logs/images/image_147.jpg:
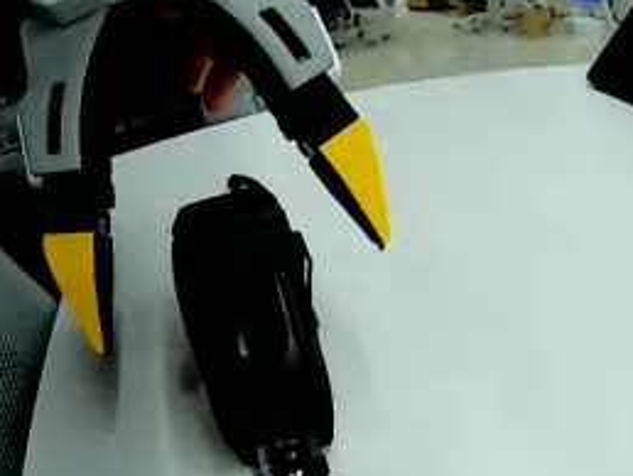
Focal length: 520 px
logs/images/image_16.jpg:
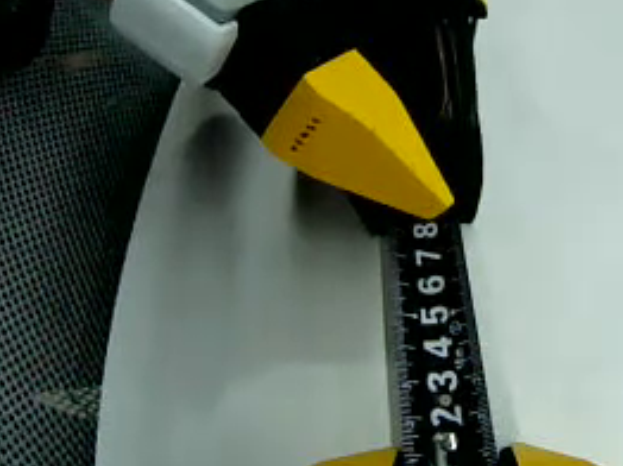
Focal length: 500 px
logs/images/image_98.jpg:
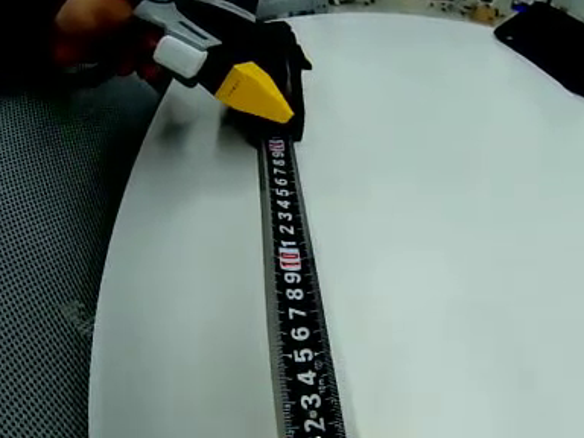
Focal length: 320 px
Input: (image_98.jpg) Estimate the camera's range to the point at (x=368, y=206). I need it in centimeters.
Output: 18.7 cm.
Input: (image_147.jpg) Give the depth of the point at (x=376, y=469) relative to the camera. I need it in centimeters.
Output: 17.7 cm.
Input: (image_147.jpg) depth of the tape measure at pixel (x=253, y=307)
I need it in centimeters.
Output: 17.3 cm.
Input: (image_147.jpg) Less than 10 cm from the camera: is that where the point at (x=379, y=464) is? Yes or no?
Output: No.
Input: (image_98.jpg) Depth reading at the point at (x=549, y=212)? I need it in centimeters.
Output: 17.5 cm.
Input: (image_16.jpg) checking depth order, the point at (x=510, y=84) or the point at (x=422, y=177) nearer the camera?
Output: The point at (x=422, y=177).
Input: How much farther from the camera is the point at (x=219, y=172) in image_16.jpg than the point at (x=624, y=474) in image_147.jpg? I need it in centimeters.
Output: 6.1 cm.
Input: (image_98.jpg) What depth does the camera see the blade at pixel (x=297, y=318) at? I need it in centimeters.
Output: 13.5 cm.
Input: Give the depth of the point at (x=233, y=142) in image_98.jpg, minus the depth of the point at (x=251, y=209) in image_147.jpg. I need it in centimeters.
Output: 6.1 cm.
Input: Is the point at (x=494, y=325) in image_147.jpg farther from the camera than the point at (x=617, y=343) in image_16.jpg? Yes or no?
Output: Yes.
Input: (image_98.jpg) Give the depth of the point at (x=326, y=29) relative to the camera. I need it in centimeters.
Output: 42.9 cm.
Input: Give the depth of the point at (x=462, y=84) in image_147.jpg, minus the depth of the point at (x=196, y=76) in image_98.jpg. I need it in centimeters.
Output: 36.7 cm.
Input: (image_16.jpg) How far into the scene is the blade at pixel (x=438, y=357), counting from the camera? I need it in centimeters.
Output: 12.1 cm.
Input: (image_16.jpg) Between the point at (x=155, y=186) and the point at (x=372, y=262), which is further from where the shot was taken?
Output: The point at (x=155, y=186).
